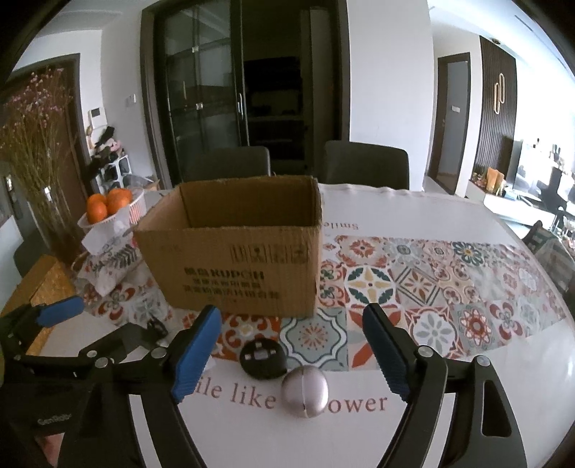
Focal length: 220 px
Prompt: The silver ball at (304, 390) is how far from the camera?
(a) 34.8 centimetres
(b) 62.2 centimetres
(c) 10.9 centimetres
(d) 19.5 centimetres
Response: (d)

Prompt: what depth is the spot at (167, 143) at
(a) 153.0 centimetres
(b) 75.3 centimetres
Response: (a)

Prompt: Depth estimate for the patterned runner at (431, 288), please.
(a) 32.9 centimetres
(b) 7.2 centimetres
(c) 19.8 centimetres
(d) 11.9 centimetres
Response: (a)

Prompt: The spot at (463, 129) — depth?
(a) 1098.9 centimetres
(b) 631.5 centimetres
(c) 208.6 centimetres
(d) 362.9 centimetres
Response: (c)

Prompt: how far between the silver ball at (304, 390) and the patterned runner at (431, 288)
(a) 13.8 centimetres
(b) 27.9 centimetres
Response: (b)

